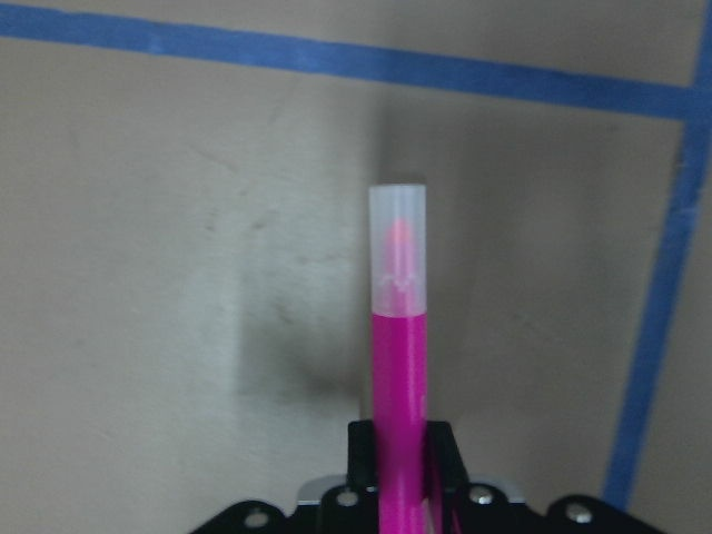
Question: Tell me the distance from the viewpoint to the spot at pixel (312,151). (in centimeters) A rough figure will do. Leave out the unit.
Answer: 16

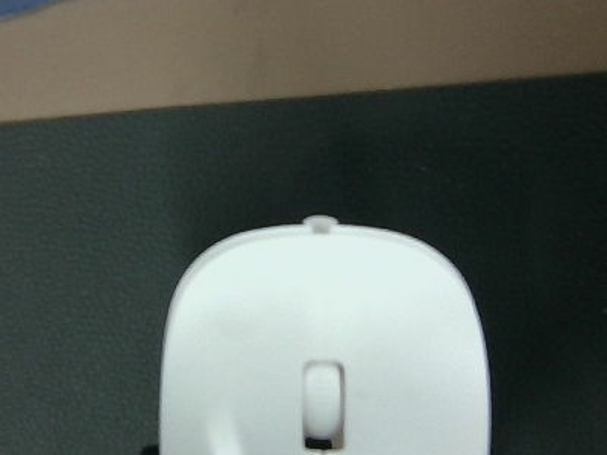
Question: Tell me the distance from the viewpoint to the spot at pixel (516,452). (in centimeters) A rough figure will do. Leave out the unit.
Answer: 17

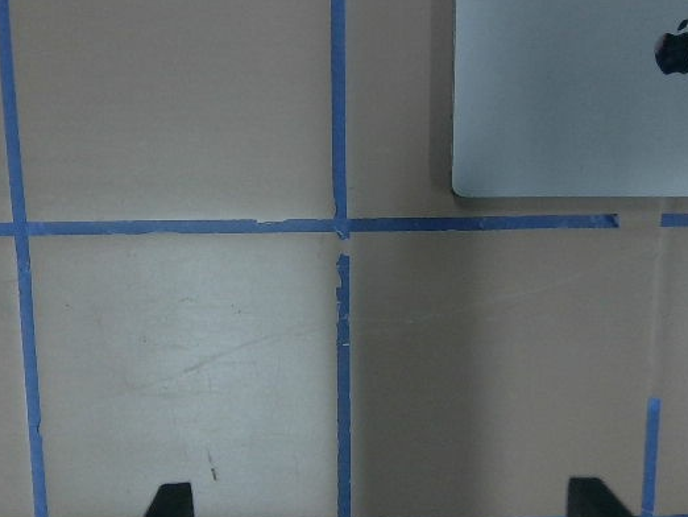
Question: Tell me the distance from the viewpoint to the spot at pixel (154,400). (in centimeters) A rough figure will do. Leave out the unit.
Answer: 47

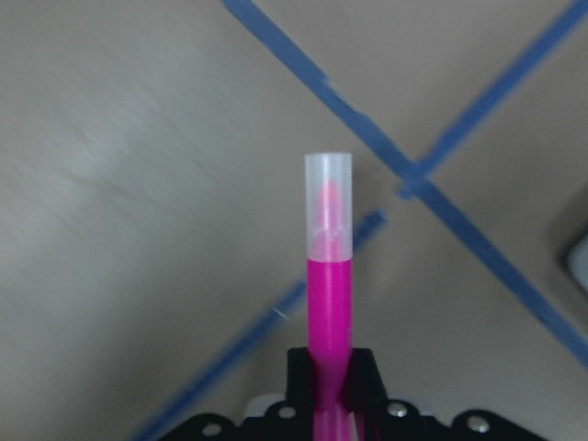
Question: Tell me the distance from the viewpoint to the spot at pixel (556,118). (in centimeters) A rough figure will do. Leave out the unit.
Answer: 20

